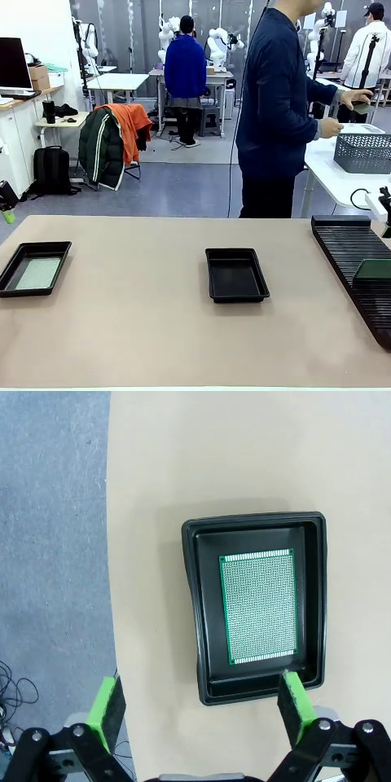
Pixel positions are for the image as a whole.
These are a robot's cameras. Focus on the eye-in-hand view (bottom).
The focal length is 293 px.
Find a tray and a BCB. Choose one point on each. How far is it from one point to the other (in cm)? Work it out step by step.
Tray: at (198, 620), depth ≈ 27.4 cm
BCB: at (258, 606), depth ≈ 30.5 cm
Gap in the image plane ≈ 6.3 cm
Depth gap = 30.5 − 27.4 = 3.1 cm
Total distance = √(gap in the image plane² + depth gap²) = √(6.3² + 3.1²) = 7.0 cm
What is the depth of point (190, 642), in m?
0.309
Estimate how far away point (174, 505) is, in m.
0.281
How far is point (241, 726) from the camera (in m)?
0.336
